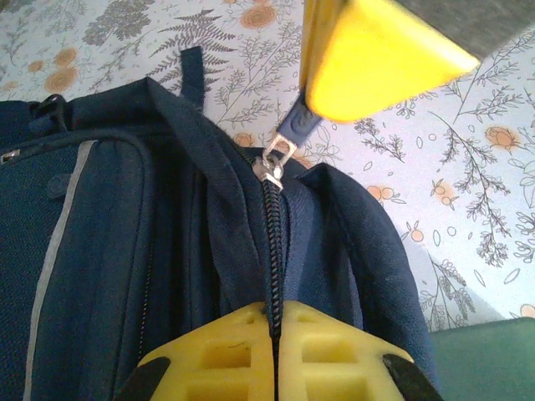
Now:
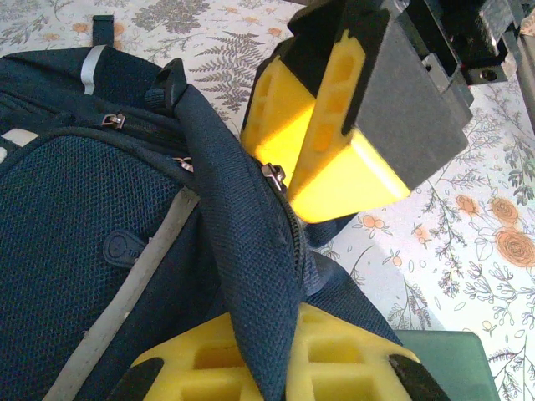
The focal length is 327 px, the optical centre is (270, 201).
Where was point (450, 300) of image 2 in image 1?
[496, 270]
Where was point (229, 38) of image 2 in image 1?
[182, 23]
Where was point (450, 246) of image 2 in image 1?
[487, 198]
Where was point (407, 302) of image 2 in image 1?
[438, 286]
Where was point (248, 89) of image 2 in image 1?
[212, 76]
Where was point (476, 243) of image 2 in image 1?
[523, 185]
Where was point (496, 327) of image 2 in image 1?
out of view
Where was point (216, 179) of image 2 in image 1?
moved
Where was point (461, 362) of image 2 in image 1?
[520, 362]
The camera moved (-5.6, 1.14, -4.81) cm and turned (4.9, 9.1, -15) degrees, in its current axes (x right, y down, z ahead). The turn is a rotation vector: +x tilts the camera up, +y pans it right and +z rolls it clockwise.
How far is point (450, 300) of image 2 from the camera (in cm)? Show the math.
In image 1: (496, 270)
Lens distortion: small
Without the rotation = (496, 270) rotated by (-4.9, -9.1, 15) degrees = (405, 339)
Parallax in x = 405 − 450 = -45 px
Pixels from centre = 405 − 270 = 135 px
Depth = (focal length × move right − pixels from centre × move ahead) / parallax = (327 × (-5.6) − 135 × (-4.81)) / (-45) = (-1831.2 − (-649.35)) / (-45) = -1181.85 / (-45) = 26.3 cm
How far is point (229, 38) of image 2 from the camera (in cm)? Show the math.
In image 1: (182, 23)
Lens distortion: small
Without the rotation = (182, 23) rotated by (-4.9, -9.1, 15) degrees = (176, 28)
Parallax in x = 176 − 229 = -53 px
Pixels from centre = 176 − 270 = -94 px
Depth = (focal length × move right − pixels from centre × move ahead) / parallax = (327 × (-5.6) − (-94) × (-4.81)) / (-53) = (-1831.2 − 452.14) / (-53) = -2283.34 / (-53) = 43.1 cm
